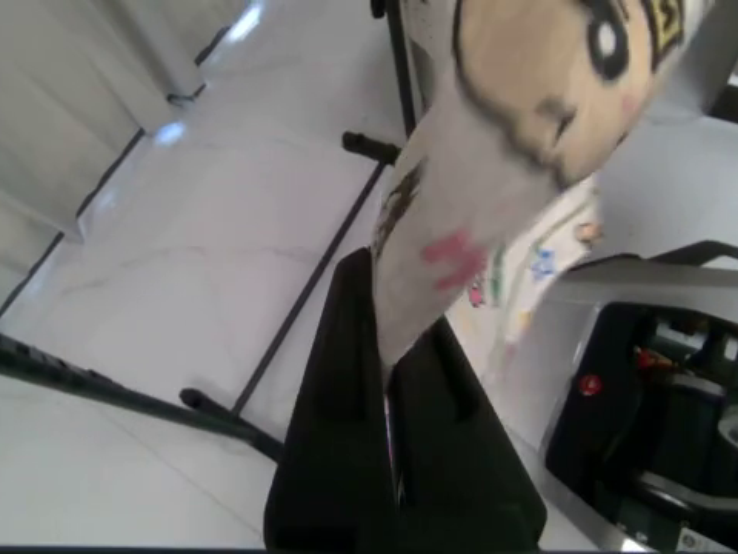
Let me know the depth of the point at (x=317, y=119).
1365 mm
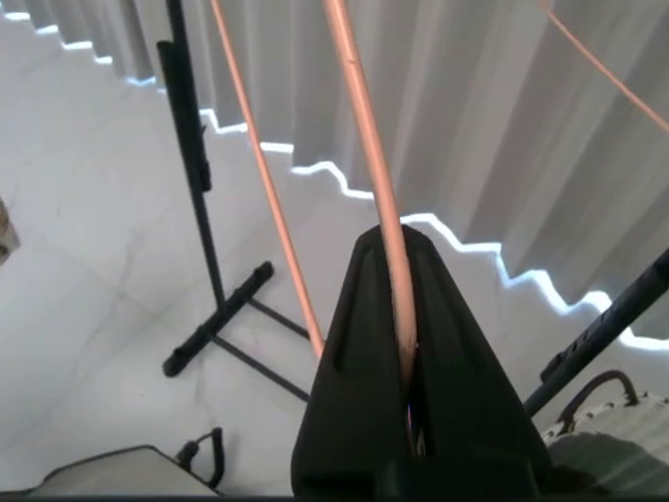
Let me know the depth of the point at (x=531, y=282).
1402 mm
